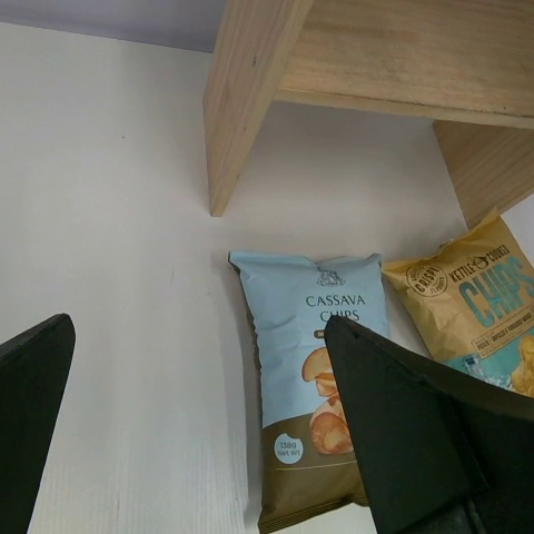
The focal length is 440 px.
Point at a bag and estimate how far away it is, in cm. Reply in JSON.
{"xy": [312, 477], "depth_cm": 39.3}
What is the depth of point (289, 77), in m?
0.374
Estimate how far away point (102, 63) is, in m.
0.623
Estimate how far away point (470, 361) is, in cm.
46.7
